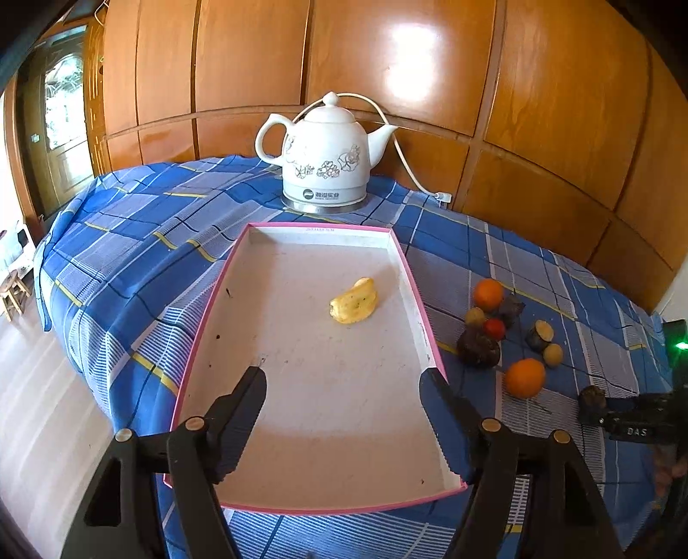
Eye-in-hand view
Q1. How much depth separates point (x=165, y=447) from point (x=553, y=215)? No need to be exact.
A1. I'd say 0.35m.

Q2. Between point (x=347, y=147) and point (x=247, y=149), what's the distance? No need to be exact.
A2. The distance is about 0.40m.

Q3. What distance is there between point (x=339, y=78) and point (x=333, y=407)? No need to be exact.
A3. My estimate is 0.58m.

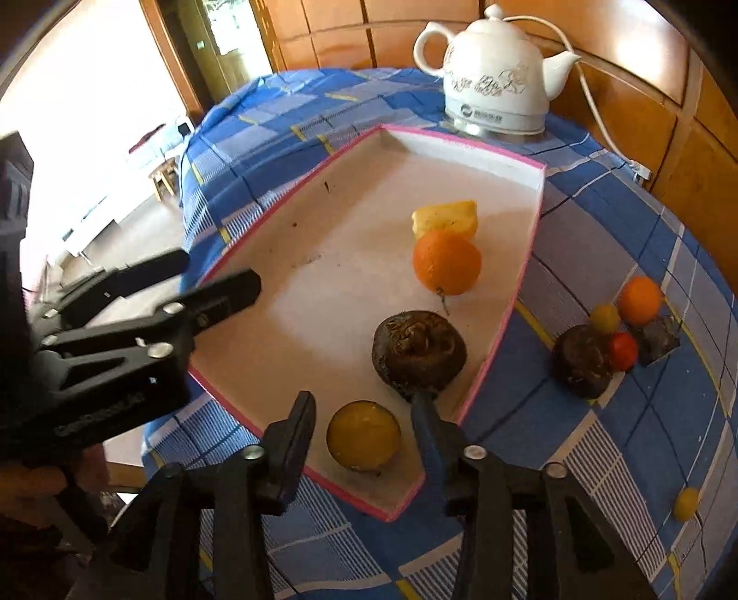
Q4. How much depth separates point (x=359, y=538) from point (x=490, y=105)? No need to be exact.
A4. I'd say 0.12m.

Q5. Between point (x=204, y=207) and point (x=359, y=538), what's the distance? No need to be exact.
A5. The distance is about 0.32m.

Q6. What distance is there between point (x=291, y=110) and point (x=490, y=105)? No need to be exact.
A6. My estimate is 0.39m.

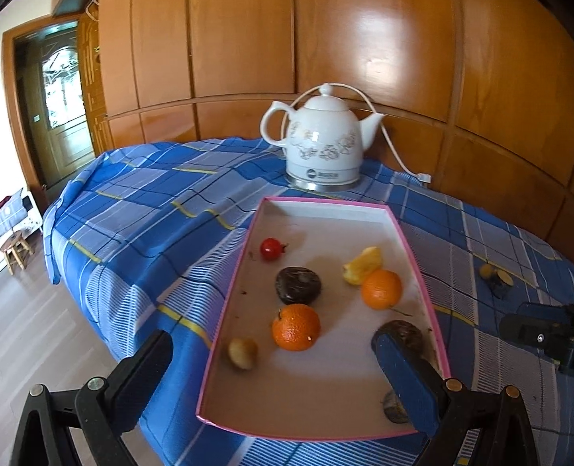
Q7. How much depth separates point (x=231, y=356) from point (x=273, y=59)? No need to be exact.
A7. I'd say 0.36m.

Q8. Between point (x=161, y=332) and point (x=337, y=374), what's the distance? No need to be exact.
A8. The distance is about 0.14m.

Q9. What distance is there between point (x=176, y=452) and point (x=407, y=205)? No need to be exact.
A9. My estimate is 0.47m.

